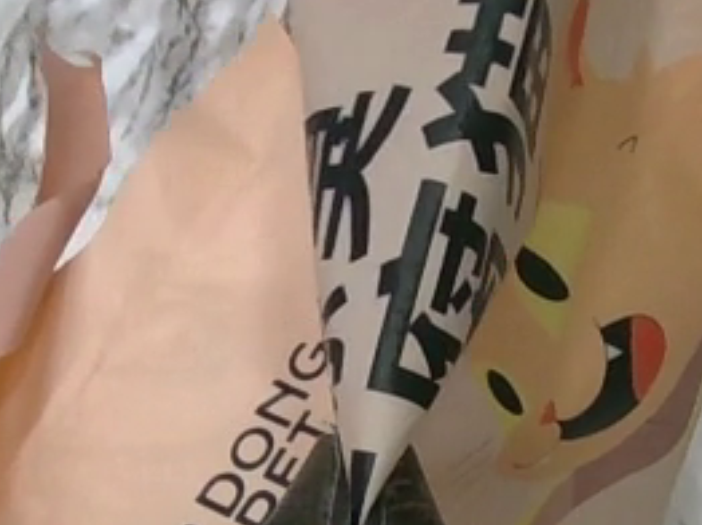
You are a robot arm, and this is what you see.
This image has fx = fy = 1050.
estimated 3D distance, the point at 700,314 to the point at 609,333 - 2.6 cm.
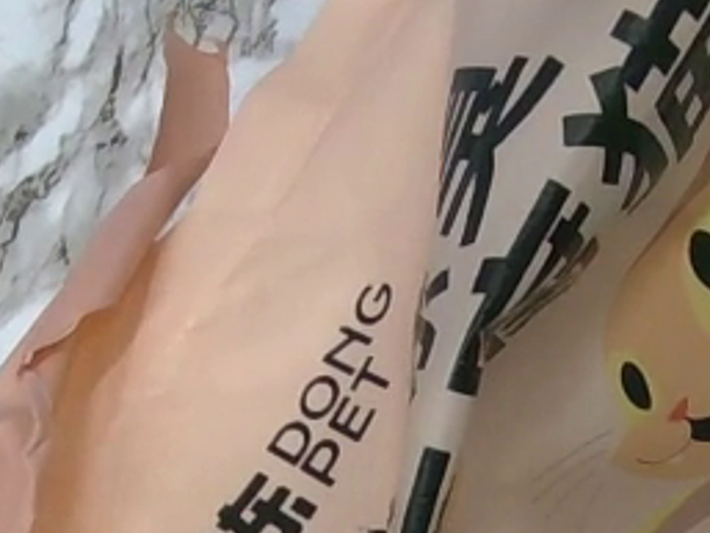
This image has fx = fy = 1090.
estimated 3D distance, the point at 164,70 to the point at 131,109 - 1.4 cm.
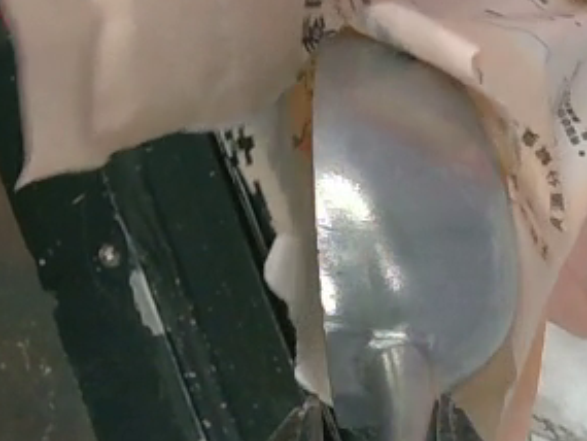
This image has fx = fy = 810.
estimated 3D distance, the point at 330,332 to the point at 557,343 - 22.0 cm.
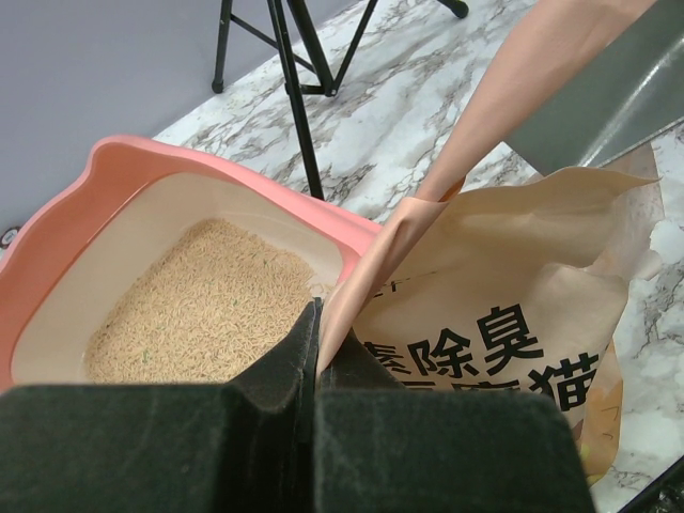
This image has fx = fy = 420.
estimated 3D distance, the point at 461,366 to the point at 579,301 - 4.9 cm.
